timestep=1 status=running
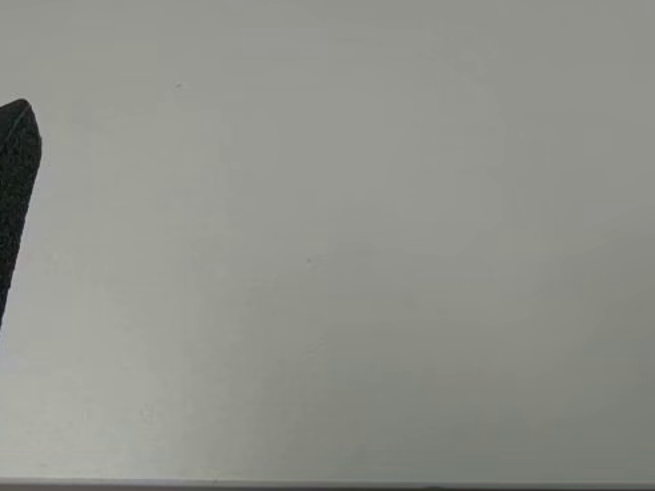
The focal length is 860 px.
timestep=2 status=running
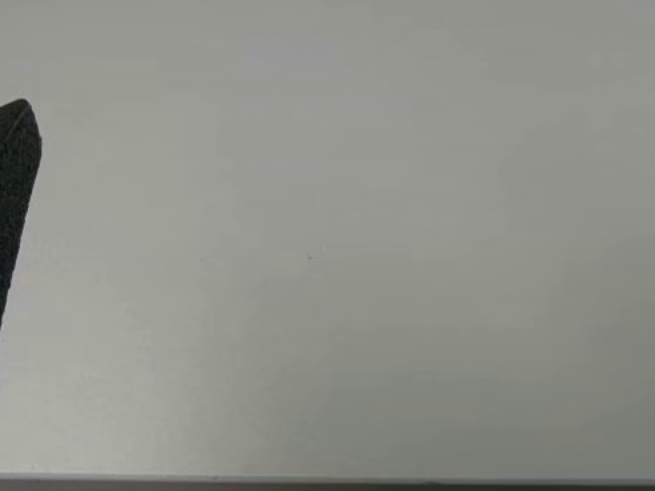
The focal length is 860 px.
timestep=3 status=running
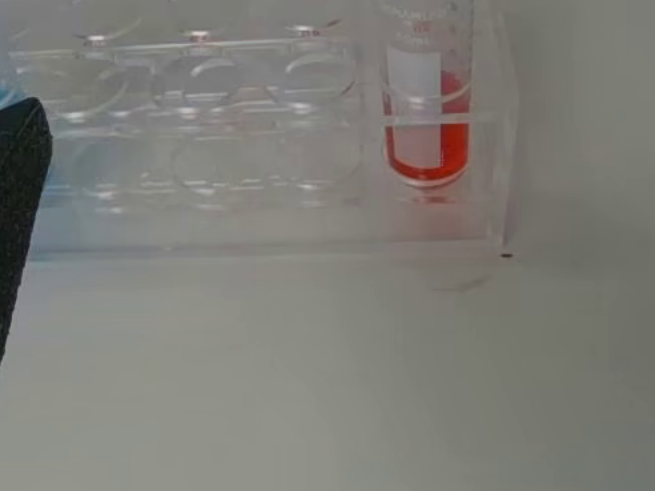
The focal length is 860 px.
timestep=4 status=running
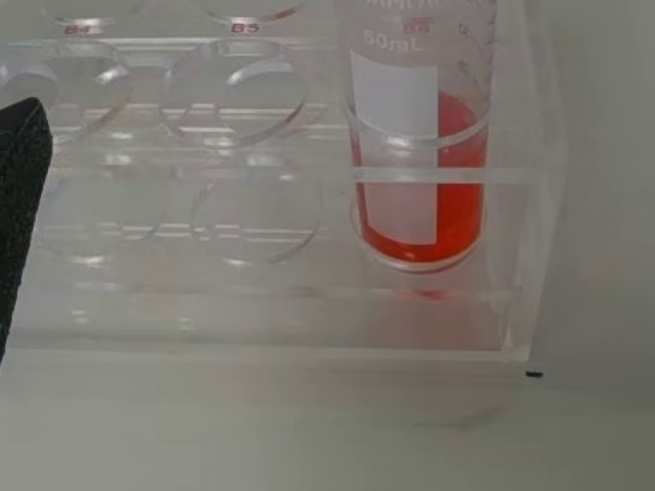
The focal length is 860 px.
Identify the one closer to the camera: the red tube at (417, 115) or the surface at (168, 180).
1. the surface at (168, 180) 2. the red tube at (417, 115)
2.
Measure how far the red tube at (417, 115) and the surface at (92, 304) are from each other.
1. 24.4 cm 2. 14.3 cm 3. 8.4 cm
2.
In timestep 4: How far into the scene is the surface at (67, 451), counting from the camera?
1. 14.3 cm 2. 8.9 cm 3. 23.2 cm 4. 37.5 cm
3.
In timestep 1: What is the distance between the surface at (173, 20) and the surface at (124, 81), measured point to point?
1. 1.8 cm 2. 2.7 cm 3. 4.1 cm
3.
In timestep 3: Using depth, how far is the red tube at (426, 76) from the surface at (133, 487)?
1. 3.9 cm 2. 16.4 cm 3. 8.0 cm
2.
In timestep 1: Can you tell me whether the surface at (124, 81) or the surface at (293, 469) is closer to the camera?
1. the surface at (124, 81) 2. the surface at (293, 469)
2.
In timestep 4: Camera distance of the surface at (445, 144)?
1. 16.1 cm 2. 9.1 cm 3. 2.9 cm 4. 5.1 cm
1.
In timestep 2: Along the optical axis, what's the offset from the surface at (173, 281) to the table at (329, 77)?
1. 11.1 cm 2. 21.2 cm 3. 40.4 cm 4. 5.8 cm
4.
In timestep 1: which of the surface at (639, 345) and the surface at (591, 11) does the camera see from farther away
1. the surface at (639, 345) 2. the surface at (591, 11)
2.
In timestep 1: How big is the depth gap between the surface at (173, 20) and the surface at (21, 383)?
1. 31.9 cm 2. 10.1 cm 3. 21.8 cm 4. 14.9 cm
2.
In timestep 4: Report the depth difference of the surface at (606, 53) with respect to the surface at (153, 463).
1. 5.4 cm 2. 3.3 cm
1.
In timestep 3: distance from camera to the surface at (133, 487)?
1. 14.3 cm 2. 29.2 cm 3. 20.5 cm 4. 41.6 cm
2.
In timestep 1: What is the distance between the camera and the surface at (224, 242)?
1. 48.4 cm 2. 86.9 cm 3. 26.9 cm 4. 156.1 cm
3.
